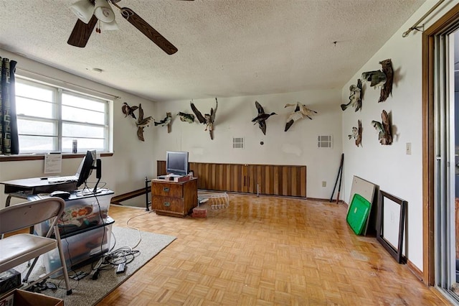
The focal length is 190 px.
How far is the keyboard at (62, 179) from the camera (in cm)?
226.6
